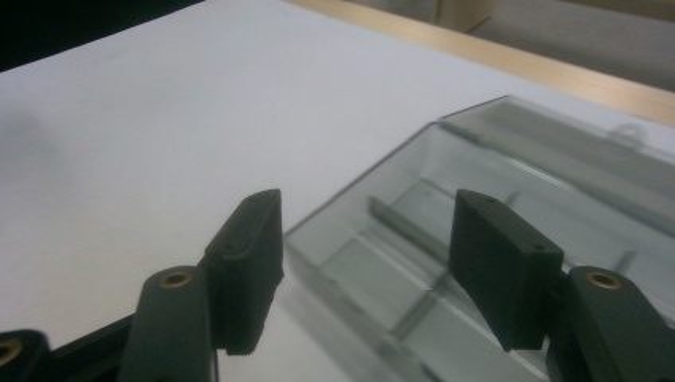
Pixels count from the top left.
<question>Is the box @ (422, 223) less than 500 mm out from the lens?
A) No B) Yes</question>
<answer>B) Yes</answer>
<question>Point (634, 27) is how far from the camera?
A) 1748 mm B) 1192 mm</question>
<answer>A) 1748 mm</answer>
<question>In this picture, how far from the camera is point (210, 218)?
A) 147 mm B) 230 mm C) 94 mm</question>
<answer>B) 230 mm</answer>
